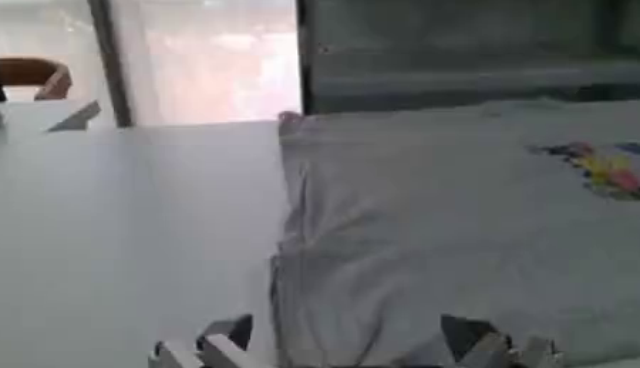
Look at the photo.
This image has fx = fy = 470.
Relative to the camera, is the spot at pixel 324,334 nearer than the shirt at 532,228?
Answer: Yes
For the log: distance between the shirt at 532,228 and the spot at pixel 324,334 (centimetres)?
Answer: That's roughly 18.6cm.
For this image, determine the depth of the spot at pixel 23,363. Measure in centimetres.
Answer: Depth: 23.3cm.
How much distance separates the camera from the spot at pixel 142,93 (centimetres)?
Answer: 176.1cm, roughly.
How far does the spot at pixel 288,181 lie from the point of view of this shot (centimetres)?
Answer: 44.0cm.
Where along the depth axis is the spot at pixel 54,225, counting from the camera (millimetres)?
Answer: The camera is 376mm from the spot at pixel 54,225.
